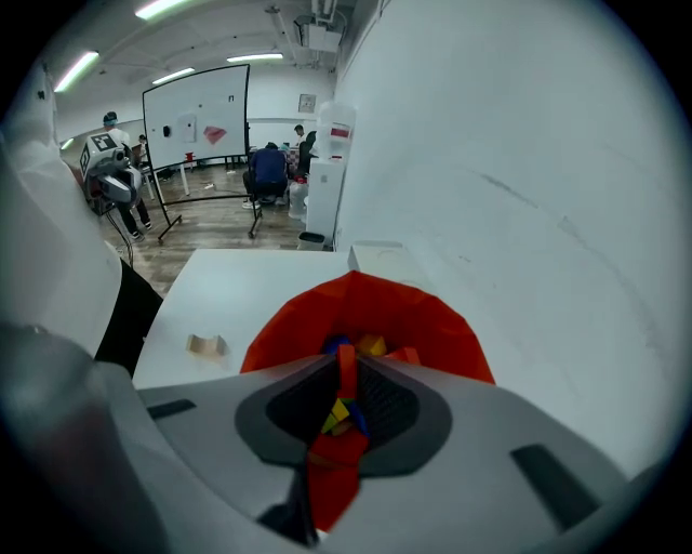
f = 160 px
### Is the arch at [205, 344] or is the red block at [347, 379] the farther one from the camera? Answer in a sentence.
That's the arch.

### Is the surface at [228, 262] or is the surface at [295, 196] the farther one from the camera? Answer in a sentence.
That's the surface at [295, 196].

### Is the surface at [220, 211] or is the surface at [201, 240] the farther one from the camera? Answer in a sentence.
That's the surface at [220, 211].

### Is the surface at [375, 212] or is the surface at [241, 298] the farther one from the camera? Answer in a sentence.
That's the surface at [375, 212].

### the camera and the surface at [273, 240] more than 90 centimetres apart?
yes

